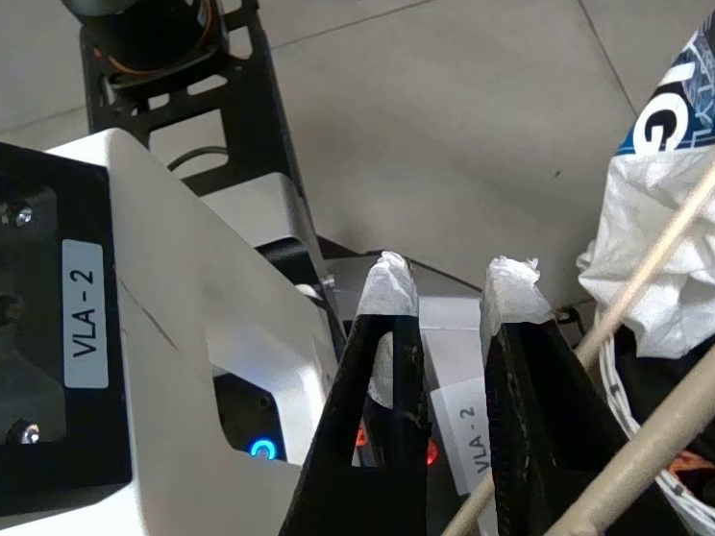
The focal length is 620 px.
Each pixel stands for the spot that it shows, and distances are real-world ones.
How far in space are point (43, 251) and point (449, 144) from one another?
2.883 feet

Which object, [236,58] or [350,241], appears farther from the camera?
[350,241]

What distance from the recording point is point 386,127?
1022 mm

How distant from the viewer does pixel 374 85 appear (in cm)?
105.8

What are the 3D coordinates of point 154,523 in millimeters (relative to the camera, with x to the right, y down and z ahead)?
(-49, 62, 152)

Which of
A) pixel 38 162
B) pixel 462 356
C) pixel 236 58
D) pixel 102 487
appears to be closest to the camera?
pixel 102 487

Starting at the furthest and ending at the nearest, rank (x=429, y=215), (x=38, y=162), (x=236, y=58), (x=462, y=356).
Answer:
(x=429, y=215)
(x=462, y=356)
(x=236, y=58)
(x=38, y=162)

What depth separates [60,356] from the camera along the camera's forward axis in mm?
151

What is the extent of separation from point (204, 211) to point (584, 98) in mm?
873

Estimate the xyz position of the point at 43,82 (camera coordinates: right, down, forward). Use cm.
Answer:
(-58.8, -34.8, 123.1)

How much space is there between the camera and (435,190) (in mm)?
963

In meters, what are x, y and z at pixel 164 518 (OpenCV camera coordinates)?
(-0.048, 0.063, 0.157)

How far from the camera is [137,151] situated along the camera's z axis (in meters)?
0.21

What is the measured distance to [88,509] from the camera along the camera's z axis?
151 millimetres

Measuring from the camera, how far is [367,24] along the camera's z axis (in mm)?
1110

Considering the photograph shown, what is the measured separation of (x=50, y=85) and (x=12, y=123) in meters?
0.10

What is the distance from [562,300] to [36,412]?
81.9 centimetres

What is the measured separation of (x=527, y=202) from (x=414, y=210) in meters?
0.17

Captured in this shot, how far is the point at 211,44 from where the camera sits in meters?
0.49

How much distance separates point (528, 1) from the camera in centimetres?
106.8

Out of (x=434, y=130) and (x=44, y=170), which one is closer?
(x=44, y=170)

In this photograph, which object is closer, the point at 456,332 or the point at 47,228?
the point at 47,228

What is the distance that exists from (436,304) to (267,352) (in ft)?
1.12
